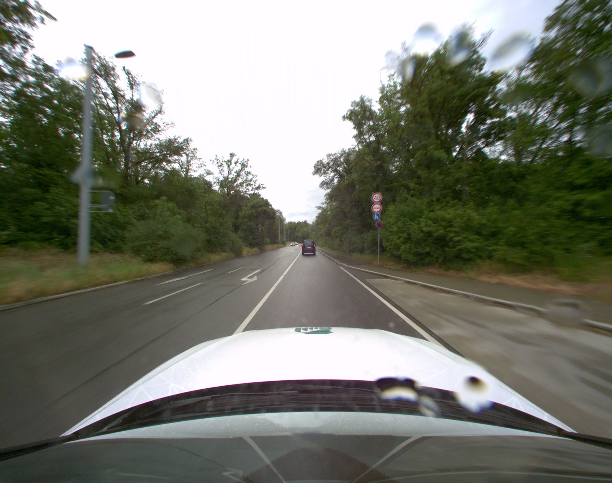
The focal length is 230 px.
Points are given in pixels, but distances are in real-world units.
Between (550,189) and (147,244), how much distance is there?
18.6m

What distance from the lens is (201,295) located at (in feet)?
21.7

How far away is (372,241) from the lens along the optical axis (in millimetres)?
16846

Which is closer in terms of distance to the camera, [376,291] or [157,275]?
[376,291]

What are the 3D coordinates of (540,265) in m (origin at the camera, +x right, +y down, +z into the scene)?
(7.94, 0.85, 7.91)

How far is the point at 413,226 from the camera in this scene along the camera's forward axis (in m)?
11.4

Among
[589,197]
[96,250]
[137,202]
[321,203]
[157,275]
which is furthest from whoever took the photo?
[321,203]

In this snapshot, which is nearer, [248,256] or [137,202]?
[137,202]

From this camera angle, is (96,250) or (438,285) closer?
(438,285)

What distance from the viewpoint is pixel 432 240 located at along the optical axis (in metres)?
10.4

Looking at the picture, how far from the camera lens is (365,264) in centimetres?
1407

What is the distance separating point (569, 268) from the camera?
657 centimetres

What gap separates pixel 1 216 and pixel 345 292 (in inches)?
708

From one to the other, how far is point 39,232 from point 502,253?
24.3 m

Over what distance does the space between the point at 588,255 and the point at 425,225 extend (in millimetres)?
5044

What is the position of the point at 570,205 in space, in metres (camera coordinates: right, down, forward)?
(8.93, -1.18, 7.87)

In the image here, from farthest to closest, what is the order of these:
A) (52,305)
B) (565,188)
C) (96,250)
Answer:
(96,250) > (565,188) > (52,305)

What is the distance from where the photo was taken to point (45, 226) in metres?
14.0

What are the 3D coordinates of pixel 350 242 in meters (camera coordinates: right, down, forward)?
(3.79, 0.20, 21.55)

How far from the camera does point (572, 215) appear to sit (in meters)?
8.54

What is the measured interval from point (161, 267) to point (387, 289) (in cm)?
1077

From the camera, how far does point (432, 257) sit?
10.5 metres

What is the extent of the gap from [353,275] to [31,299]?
10.4 metres
